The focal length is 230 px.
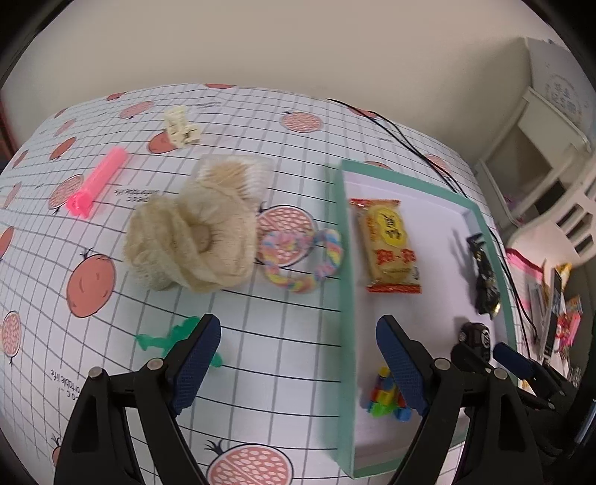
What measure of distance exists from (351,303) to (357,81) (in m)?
0.46

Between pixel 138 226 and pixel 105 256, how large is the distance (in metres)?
0.06

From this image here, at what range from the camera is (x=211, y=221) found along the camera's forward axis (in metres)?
0.17

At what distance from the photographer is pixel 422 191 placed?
0.26m

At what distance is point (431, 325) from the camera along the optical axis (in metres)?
0.19

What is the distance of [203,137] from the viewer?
26.3cm

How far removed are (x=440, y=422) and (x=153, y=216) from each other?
0.19 m

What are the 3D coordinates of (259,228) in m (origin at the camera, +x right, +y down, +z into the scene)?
(-0.035, -0.026, 0.210)

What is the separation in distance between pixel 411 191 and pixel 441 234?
69mm

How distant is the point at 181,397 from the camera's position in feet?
0.21

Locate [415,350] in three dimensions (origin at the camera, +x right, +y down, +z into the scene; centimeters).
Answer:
(4.9, 3.9, 8.0)

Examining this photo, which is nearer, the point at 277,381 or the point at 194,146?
the point at 277,381

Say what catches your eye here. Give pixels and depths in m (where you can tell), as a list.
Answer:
- beige scrunchie (194, 243)
- pink tube (99, 181)
- rainbow rope ring (302, 261)
- cream hair clip (183, 127): 0.216 m

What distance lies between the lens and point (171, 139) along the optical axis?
0.24 metres

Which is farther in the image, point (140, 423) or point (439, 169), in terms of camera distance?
point (439, 169)

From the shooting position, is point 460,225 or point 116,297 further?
point 460,225

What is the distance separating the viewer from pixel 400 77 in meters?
0.33

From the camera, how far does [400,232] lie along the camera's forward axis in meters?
0.20
